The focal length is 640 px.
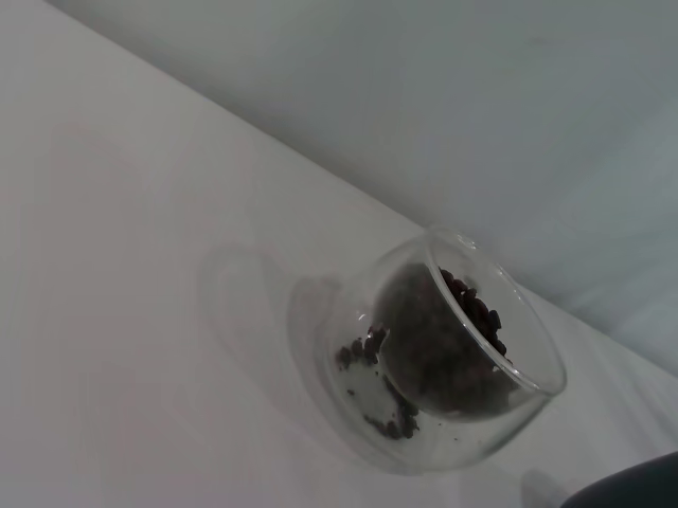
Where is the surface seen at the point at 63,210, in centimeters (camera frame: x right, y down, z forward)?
(-9.8, -1.7, 23.8)

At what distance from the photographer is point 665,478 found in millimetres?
295

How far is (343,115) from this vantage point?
1.413 feet

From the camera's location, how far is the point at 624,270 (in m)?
0.627

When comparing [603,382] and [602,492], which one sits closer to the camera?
[602,492]

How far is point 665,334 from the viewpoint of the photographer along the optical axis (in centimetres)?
73.3

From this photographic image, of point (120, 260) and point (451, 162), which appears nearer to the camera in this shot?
point (120, 260)

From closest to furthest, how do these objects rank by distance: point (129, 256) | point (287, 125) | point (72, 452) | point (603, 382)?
point (72, 452) → point (129, 256) → point (287, 125) → point (603, 382)

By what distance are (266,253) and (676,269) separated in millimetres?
491

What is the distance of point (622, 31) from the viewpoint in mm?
429

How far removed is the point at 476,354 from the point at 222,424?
0.097 meters

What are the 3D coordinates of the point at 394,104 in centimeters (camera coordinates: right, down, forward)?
(4.2, -10.2, 43.2)

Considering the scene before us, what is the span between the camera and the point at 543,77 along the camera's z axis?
44.2cm

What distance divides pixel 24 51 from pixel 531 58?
30.4 centimetres

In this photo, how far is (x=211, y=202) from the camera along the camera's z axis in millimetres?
314

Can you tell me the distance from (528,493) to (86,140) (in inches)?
11.31

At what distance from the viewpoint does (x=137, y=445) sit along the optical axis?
0.195 metres

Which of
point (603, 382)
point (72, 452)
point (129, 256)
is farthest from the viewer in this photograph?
point (603, 382)

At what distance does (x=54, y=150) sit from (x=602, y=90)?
0.371 meters

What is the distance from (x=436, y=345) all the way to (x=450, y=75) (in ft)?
0.769

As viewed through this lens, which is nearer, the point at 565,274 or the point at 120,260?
the point at 120,260

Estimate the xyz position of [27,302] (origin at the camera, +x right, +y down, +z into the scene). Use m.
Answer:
(-0.094, 0.014, 0.200)

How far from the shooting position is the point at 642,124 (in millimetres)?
494
